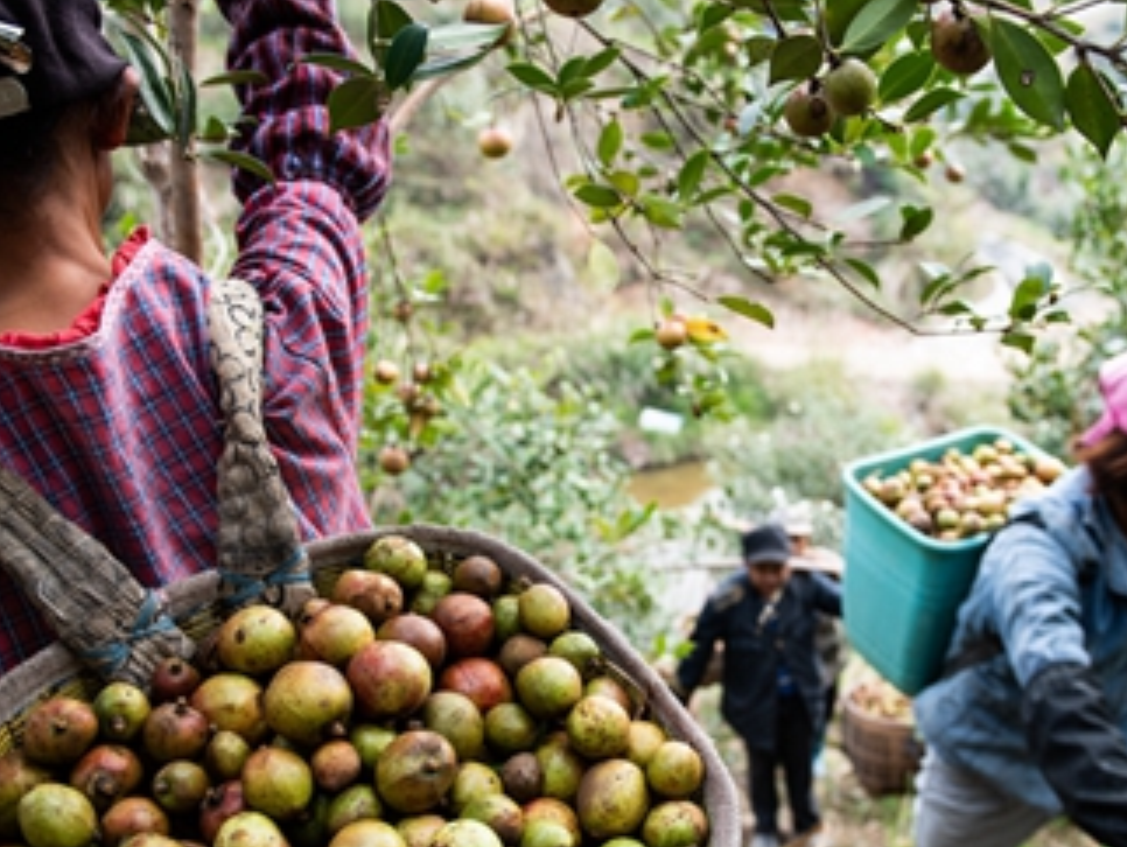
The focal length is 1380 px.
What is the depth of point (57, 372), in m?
0.931
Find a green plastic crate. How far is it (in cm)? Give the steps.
Location: (908, 568)
Edge pixels: (890, 684), (932, 442)
Span in pixels = √((932 − 890)² + (684 − 442)²) = 246 px
Physical span ≈ 35.1 cm
Depth = focal length × physical span ÷ span in pixels = 1380 × 35.1 ÷ 246 = 196.9 cm
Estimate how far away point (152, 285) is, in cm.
100.6
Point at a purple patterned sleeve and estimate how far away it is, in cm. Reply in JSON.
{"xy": [292, 82], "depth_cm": 114.7}
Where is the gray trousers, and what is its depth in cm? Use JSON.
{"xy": [1002, 831], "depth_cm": 193.1}
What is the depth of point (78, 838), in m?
0.915
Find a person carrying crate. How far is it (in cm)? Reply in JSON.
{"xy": [54, 348], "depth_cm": 92.8}
